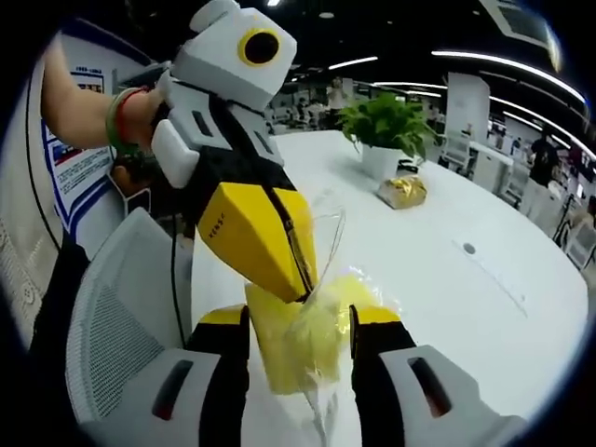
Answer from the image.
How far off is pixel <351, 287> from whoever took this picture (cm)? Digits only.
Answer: 26.5
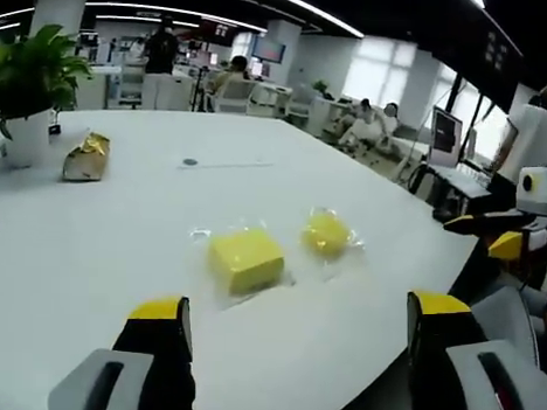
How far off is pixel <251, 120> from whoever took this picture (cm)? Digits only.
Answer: 119.4
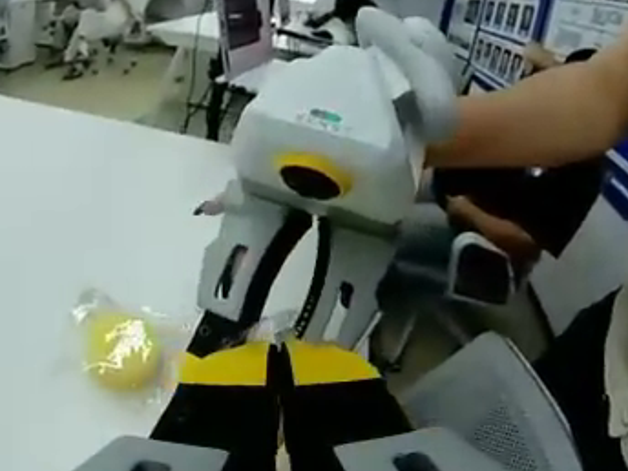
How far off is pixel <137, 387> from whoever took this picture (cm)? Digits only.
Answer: 33.4
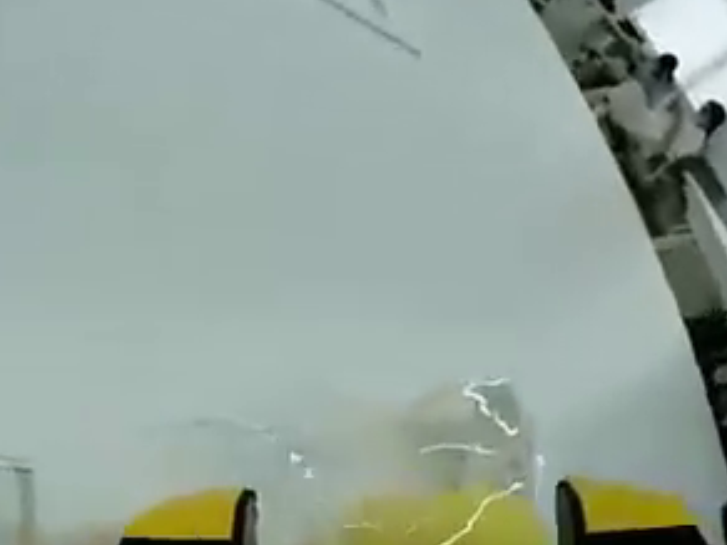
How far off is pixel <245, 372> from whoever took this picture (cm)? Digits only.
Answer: 15.5
